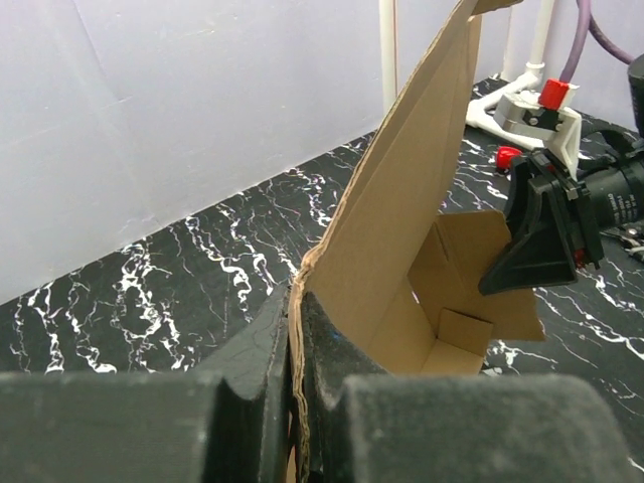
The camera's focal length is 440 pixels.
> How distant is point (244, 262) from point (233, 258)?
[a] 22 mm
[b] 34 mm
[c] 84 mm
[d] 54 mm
a
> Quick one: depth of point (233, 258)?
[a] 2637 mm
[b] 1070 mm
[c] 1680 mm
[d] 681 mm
d
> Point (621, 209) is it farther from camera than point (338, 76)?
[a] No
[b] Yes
a
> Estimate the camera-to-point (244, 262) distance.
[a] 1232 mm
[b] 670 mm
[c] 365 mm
b
